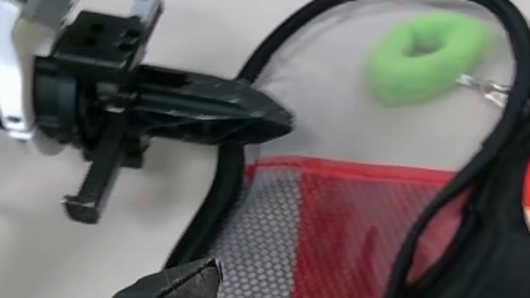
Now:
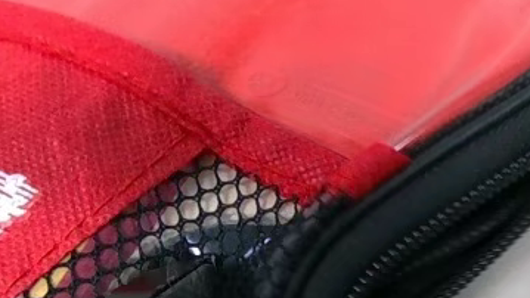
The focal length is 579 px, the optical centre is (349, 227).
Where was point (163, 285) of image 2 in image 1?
on the gripper
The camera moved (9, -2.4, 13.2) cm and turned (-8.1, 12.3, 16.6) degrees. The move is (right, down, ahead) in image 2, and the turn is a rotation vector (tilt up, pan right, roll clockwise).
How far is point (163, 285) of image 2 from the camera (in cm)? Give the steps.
Match in image 1: it moves with the camera, so can't triangulate
Depth ≈ 7.9 cm
